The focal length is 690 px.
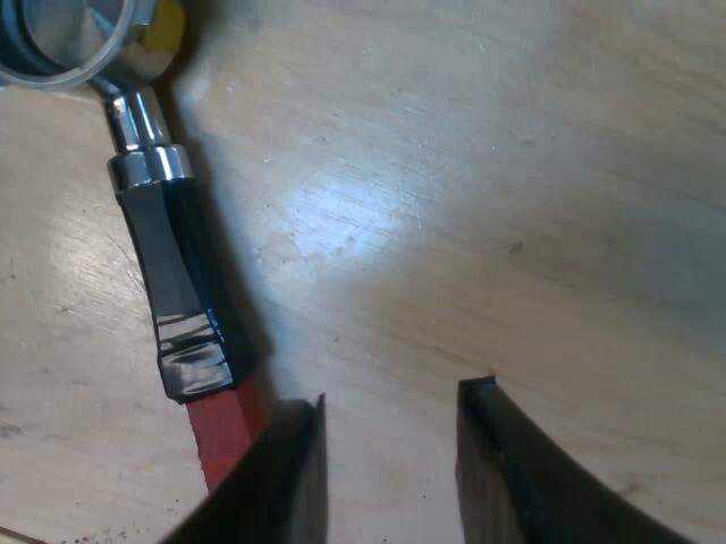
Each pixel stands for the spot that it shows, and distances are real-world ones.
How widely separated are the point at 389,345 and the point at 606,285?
0.076 m

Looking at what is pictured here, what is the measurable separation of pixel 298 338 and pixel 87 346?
7.9 cm

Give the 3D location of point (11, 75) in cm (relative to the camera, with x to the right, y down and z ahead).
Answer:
(-10.6, -6.2, 20.6)

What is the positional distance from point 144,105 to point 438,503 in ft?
0.561

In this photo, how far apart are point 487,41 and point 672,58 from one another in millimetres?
58

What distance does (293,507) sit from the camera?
0.268 ft

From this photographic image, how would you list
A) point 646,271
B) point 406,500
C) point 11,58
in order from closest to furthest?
point 11,58 < point 646,271 < point 406,500

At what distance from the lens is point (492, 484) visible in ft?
0.291

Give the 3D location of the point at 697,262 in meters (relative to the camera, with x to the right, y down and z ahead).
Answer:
(0.106, -0.007, 0.229)

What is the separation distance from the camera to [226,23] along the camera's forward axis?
234mm

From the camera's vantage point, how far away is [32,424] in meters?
0.266

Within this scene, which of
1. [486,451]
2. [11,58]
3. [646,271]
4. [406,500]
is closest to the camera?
[486,451]

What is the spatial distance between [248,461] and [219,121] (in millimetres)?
173

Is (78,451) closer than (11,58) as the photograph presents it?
No

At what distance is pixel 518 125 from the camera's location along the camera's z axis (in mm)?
228

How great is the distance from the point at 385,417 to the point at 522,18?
14.3cm

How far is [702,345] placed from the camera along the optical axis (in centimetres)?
23.3

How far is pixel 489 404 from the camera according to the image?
0.100 m

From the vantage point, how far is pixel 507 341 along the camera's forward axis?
240 millimetres

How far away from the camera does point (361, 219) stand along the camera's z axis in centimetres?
23.9

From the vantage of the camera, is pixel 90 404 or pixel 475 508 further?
pixel 90 404

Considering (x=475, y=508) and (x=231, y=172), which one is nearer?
(x=475, y=508)

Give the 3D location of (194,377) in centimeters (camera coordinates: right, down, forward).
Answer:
(-5.8, 3.0, 22.7)
